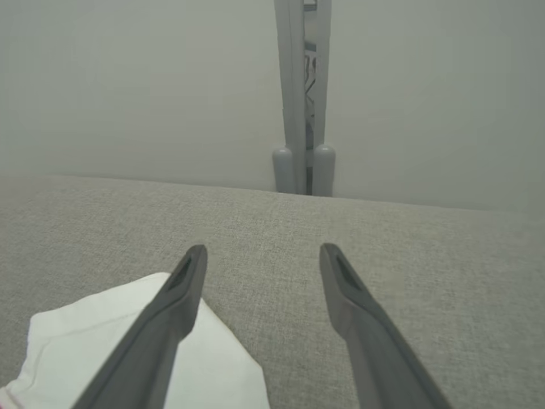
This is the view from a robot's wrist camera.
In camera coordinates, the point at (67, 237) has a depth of 21 cm.
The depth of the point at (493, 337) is 14 cm.
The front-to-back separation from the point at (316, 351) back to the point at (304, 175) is 41 cm.
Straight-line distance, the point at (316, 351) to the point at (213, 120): 45 cm.
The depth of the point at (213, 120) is 50 cm.
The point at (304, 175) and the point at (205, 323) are 43 cm apart.
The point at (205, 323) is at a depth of 14 cm.
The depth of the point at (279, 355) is 13 cm.
